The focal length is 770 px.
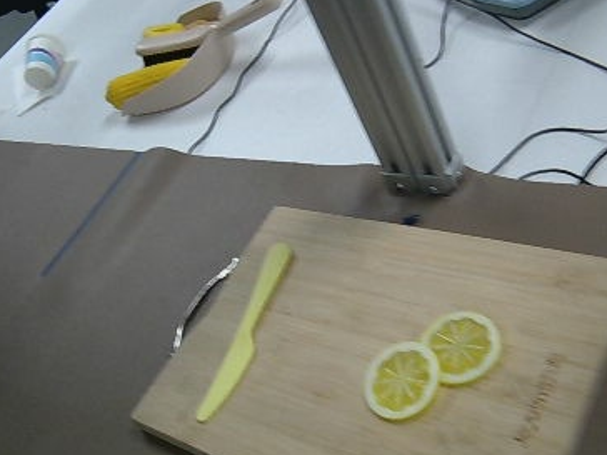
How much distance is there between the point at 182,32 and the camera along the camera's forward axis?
1.261 meters

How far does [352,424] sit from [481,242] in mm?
185

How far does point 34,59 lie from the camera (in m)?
1.454

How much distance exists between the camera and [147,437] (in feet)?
2.122

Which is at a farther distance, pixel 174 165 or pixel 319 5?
pixel 174 165

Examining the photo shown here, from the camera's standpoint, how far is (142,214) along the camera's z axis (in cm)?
89.9

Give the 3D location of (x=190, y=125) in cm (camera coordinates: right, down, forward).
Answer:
(-17.2, -15.5, 118.2)

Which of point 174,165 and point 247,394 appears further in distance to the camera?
point 174,165

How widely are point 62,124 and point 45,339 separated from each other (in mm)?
672

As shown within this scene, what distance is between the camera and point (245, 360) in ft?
2.097

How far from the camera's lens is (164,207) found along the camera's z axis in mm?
887

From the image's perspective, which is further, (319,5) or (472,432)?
(319,5)

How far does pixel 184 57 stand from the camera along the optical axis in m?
1.266

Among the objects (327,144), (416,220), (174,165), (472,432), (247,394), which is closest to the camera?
(472,432)

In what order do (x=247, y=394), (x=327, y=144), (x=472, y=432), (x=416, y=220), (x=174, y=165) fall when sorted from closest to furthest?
1. (x=472, y=432)
2. (x=247, y=394)
3. (x=416, y=220)
4. (x=174, y=165)
5. (x=327, y=144)

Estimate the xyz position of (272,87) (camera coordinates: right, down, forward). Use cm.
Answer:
(-4.6, -21.1, 116.5)

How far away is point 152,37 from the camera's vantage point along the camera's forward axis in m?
1.285

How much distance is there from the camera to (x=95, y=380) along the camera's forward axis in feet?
2.382

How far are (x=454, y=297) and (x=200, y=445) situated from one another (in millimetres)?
229

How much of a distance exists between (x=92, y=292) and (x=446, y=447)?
46.1 centimetres

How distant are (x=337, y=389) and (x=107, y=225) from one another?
1.436 feet

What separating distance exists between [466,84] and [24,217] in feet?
1.969

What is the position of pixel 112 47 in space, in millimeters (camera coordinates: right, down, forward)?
(-381, -359, 1551)
